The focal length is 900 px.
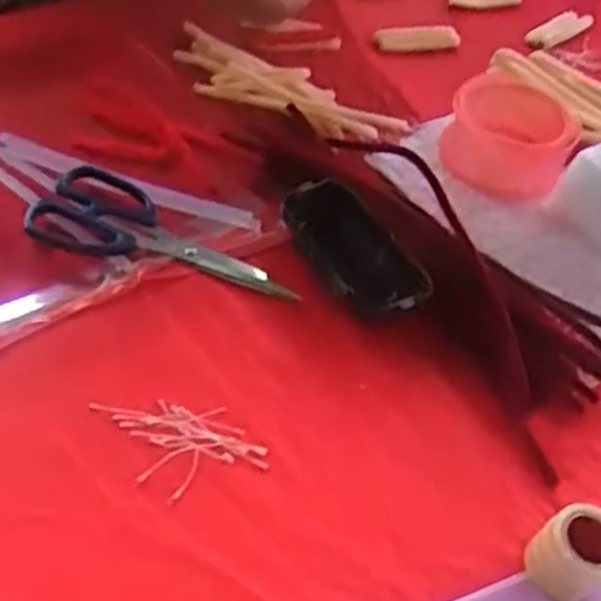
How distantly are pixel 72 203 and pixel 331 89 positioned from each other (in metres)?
0.227

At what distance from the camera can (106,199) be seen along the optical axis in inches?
22.44

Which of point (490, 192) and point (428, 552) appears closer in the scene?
point (428, 552)

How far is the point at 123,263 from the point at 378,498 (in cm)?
21.1

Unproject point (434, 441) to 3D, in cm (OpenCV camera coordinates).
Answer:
(7.2, 7.6, 49.4)

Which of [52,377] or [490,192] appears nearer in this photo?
[52,377]

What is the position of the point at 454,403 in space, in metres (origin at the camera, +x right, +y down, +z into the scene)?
(0.085, 0.057, 0.507)

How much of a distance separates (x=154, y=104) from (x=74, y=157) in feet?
0.272

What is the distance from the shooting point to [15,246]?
556 mm

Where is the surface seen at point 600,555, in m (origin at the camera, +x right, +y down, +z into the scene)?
(0.139, 0.119, 0.432)

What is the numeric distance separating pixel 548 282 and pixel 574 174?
7.7 centimetres

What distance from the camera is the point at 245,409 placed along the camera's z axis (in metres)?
0.490

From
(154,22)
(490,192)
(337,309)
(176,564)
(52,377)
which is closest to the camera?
(176,564)

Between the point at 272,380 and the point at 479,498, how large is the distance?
127mm

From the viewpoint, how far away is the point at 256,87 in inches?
26.52

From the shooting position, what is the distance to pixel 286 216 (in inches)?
22.75

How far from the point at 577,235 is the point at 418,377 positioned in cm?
17.8

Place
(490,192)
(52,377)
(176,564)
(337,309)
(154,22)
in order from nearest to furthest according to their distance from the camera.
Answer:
(176,564), (52,377), (337,309), (490,192), (154,22)

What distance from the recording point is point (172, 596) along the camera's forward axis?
0.420m

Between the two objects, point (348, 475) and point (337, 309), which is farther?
point (337, 309)

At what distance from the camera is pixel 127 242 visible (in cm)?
55.3

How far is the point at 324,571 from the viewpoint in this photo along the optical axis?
1.453 ft

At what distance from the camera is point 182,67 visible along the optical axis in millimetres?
687
